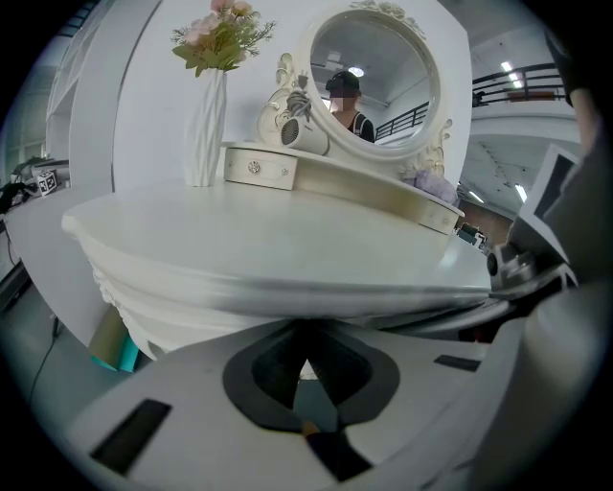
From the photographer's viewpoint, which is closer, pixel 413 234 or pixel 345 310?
pixel 345 310

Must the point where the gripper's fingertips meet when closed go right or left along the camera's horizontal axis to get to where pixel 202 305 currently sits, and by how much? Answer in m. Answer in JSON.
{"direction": "left", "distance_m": 0.064}

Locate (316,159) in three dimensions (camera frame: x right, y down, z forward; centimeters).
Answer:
(2.7, -17.8, 28.6)

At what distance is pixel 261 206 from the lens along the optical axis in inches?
6.44

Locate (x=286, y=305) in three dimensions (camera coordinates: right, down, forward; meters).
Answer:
(-0.008, 0.030, 0.066)

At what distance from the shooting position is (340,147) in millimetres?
362

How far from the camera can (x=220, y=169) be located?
0.293 m

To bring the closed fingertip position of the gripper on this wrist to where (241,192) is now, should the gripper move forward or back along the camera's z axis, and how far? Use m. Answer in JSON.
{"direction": "forward", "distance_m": 0.104}

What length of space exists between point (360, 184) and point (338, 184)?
65 millimetres

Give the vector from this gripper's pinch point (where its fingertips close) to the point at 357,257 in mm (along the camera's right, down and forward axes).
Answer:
(37, -41, 5)

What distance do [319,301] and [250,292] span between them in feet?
0.108

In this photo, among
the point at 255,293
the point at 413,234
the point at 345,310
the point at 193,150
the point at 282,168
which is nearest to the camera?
the point at 255,293

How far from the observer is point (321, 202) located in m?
0.265

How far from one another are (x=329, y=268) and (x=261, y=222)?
7.5 centimetres

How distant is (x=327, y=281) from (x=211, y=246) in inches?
3.21

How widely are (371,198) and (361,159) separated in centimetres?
11.9

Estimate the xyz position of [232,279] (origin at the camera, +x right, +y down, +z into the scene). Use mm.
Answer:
(-35, 18, 64)

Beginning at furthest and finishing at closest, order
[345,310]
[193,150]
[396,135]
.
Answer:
[396,135]
[193,150]
[345,310]

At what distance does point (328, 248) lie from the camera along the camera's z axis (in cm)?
11.7

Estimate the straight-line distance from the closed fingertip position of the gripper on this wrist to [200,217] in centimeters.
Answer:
13.1

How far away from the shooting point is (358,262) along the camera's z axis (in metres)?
0.110

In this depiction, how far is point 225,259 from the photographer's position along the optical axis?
0.079 metres

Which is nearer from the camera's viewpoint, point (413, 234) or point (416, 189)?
point (413, 234)

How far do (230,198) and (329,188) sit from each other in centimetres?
30.7

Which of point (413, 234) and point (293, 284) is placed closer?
point (293, 284)

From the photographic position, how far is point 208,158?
19.0cm

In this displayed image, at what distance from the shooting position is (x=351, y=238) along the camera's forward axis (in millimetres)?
141
